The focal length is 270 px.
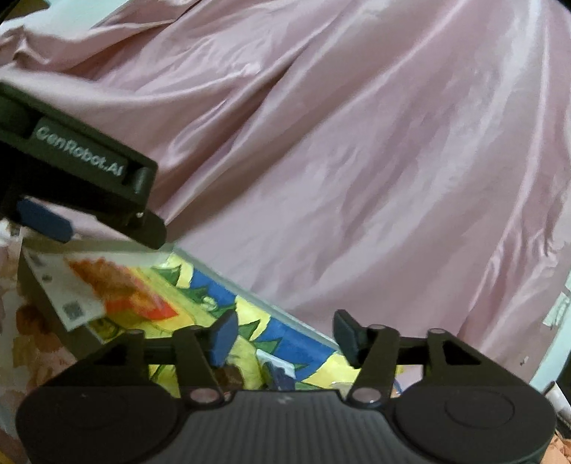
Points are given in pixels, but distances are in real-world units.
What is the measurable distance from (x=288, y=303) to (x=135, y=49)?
0.47m

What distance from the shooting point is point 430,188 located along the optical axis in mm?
384

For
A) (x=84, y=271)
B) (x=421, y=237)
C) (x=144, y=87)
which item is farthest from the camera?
(x=421, y=237)

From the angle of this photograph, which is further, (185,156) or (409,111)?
(409,111)

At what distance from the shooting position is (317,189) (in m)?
0.44

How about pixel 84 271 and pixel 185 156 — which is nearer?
pixel 84 271

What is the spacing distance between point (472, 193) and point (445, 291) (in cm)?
18.3

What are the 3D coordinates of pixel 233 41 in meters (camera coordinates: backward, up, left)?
(-0.364, 0.312, 0.084)

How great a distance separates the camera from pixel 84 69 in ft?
0.96

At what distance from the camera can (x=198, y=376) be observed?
0.06m

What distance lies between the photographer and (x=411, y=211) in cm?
39.1

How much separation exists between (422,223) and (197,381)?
0.41 metres

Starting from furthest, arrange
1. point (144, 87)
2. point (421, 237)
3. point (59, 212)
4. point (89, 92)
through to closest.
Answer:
point (421, 237)
point (144, 87)
point (59, 212)
point (89, 92)

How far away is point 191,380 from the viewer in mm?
59

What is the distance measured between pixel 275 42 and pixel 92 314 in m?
0.45

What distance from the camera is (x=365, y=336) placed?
0.320 feet

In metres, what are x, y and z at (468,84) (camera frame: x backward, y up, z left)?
(-0.372, 0.279, -0.335)

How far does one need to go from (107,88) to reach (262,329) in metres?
0.34

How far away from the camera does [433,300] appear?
433 millimetres

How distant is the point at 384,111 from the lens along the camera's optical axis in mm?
446

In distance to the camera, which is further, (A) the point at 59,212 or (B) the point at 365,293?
(B) the point at 365,293

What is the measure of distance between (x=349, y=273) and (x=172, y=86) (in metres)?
0.37

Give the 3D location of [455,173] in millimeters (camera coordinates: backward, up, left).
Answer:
(-375, 98, -272)
